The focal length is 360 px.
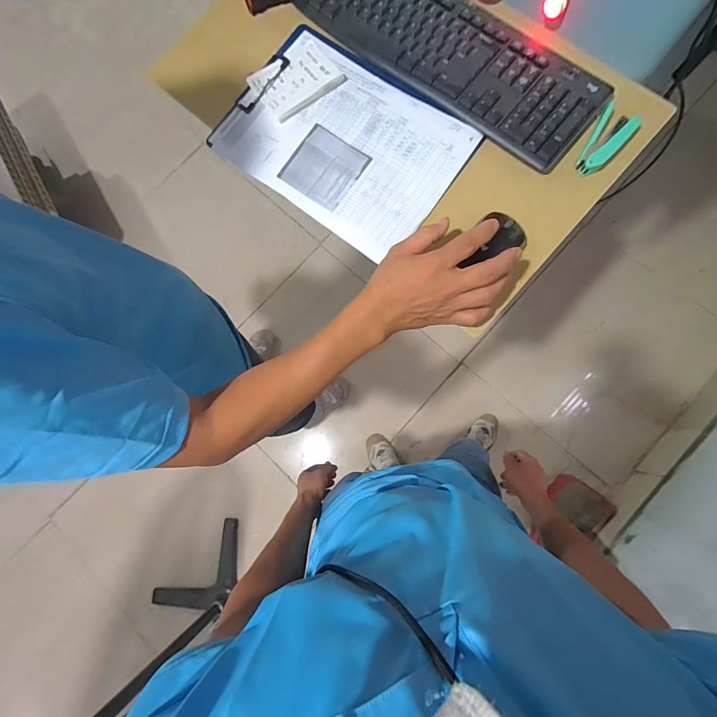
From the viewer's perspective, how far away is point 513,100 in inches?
17.81

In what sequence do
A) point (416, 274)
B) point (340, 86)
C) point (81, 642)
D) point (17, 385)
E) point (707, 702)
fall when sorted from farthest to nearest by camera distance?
point (81, 642)
point (340, 86)
point (416, 274)
point (17, 385)
point (707, 702)

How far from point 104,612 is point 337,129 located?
1.851m

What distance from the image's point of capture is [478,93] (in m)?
0.457

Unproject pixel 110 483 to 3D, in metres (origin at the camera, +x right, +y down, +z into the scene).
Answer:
(-1.038, 0.522, 1.517)

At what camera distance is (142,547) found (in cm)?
147.4

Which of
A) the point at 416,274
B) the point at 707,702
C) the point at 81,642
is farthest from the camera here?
the point at 81,642

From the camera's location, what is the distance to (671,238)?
4.650 feet

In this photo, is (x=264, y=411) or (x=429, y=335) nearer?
(x=264, y=411)

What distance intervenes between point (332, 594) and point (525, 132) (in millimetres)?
541

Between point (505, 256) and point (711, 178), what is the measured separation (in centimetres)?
176.9

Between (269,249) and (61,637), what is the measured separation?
1.699 meters

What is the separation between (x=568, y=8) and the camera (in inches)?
17.97

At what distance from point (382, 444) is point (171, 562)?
0.979 meters

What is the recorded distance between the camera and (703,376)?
1.365 metres

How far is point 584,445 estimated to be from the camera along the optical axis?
1.428 meters

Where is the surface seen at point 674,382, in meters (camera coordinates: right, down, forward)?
(1.210, 0.093, 1.387)

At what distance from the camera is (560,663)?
8.21 inches

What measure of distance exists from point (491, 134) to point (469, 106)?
47 millimetres

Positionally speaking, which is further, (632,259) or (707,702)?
(632,259)

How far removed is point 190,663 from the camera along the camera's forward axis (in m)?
0.306

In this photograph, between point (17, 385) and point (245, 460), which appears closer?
point (17, 385)

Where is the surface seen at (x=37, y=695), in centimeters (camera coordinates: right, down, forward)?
(-114.5, 120.3, 129.2)
